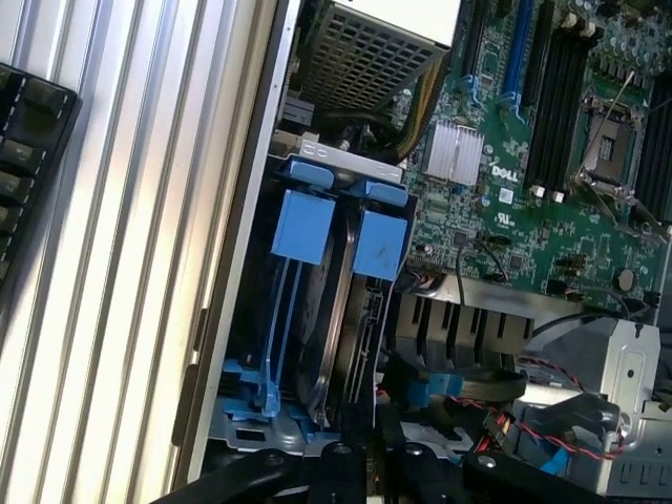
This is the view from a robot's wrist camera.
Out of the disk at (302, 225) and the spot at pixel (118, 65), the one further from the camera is the spot at pixel (118, 65).
